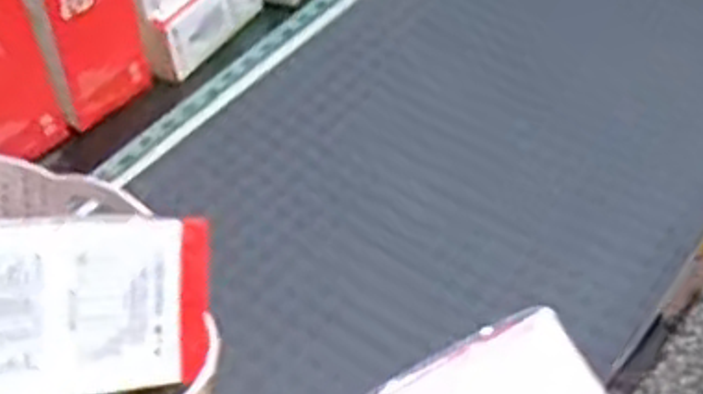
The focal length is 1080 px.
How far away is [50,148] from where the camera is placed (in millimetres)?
886

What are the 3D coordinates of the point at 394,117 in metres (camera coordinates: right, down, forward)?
(0.051, -0.092, 1.247)

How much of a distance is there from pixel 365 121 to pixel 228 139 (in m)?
0.16

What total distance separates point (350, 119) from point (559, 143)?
0.24m

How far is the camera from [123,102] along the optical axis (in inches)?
36.98

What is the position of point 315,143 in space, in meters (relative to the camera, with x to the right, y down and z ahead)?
(-0.040, -0.062, 1.244)

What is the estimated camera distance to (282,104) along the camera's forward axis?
124.5cm

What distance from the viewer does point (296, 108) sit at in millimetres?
1244

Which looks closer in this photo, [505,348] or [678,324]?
[505,348]

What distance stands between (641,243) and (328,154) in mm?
381

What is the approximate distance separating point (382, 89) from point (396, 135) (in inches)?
2.22

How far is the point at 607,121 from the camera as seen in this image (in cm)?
121.6

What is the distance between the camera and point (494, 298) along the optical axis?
1252mm

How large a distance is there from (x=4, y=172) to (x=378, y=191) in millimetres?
675

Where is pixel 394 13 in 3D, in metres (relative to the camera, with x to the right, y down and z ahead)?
(0.049, -0.205, 1.203)

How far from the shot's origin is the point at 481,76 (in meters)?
1.23

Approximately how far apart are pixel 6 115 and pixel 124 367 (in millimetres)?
426

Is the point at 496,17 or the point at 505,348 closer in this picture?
the point at 505,348

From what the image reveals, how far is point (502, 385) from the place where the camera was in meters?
0.40

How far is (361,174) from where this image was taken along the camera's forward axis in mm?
1244
